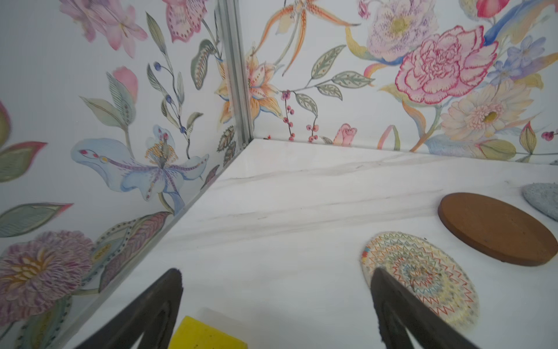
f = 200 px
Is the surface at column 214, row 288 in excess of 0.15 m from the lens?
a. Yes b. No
a. Yes
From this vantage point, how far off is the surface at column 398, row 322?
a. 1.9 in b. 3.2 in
b. 3.2 in
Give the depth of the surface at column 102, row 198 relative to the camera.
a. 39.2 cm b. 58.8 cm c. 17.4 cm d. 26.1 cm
d. 26.1 cm
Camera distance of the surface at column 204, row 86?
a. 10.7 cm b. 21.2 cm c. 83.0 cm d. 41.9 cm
d. 41.9 cm
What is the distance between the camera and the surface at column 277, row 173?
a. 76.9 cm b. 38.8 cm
b. 38.8 cm
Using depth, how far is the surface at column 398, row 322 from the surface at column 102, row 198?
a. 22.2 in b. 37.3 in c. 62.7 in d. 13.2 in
d. 13.2 in
